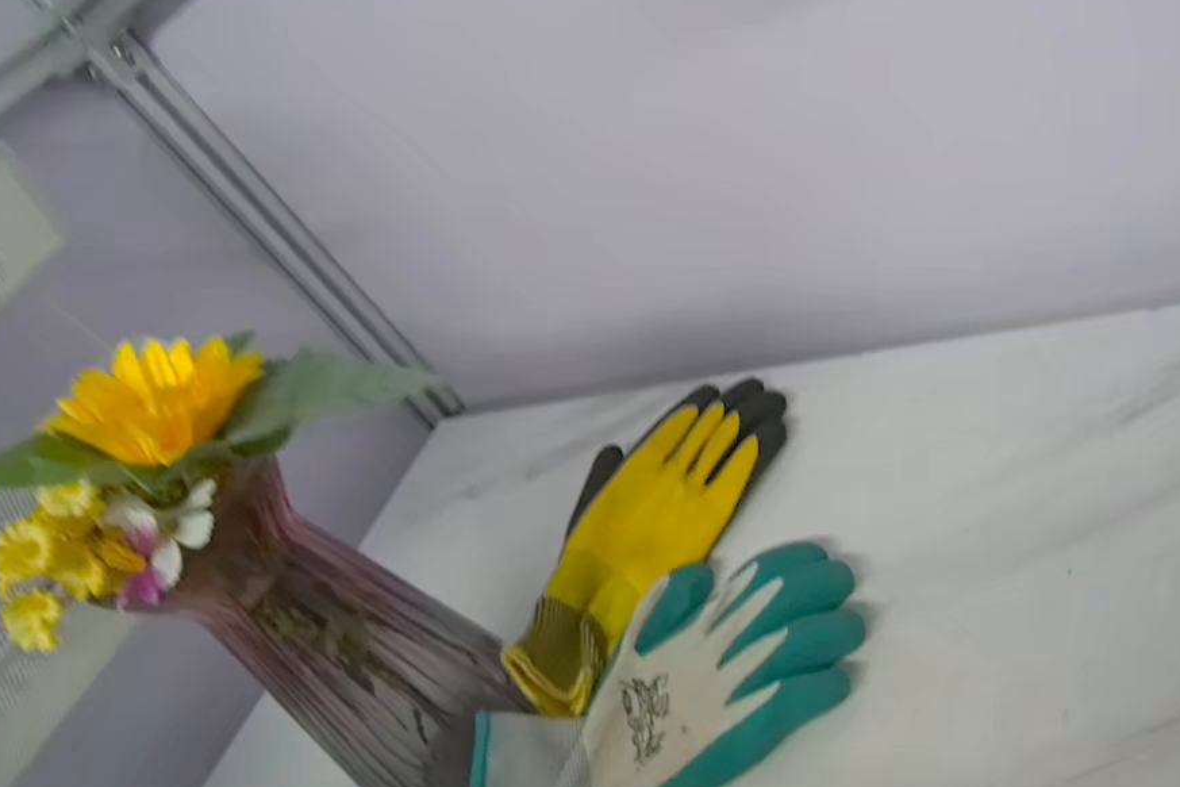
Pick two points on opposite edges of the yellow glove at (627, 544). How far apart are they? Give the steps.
Physical size ≈ 21.3 cm
Endpoints: (528, 697), (732, 386)
Size in pixels = √((732 − 528)² + (697 − 386)²) = 372 px
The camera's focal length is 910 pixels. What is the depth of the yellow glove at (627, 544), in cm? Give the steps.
Depth = focal length × physical size ÷ size in pixels = 910 × 21.3 ÷ 372 = 52.1 cm
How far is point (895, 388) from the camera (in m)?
0.534
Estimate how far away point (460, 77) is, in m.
0.582
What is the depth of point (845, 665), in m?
0.428
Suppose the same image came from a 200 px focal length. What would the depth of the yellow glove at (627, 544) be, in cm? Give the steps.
Depth = focal length × physical size ÷ size in pixels = 200 × 21.3 ÷ 372 = 11.5 cm
